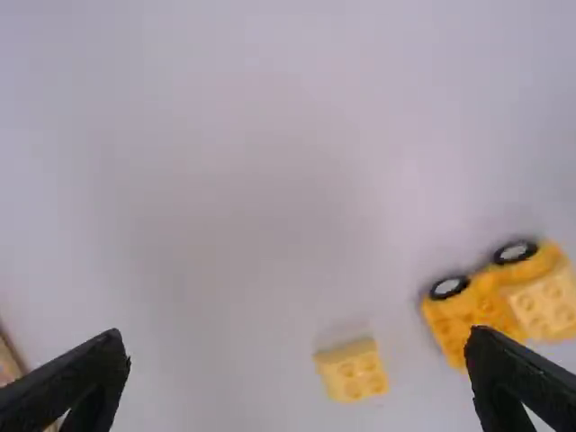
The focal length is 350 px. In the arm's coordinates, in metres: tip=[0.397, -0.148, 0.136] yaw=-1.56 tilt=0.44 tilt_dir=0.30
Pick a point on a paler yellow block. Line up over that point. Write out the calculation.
Paler yellow block: pixel (351, 369)
Spot straight below the gripper: (326, 258)
Offset right in the image: about 0.017 m
Offset up in the image: about -0.074 m
Image right, in the arm's axes = (cos(yaw), sin(yaw)) = (cos(-1.56), sin(-1.56)) = (0.011, -1.000)
Image up, in the arm's axes = (-sin(yaw), cos(yaw)) = (1.000, 0.011)
Move = offset right * image right + offset up * image up = 0.017 * (0.011, -1.000) + (-0.074) * (1.000, 0.011) = (-0.074, -0.018) m
New position = tip + move = (0.397, -0.148) + (-0.074, -0.018) = (0.323, -0.166) m
Length of the move = sqrt((-0.074)^2 + (-0.018)^2) = 0.076 m
Already lined up (within 0.02 m)? 0.076 >= 0.02, so no
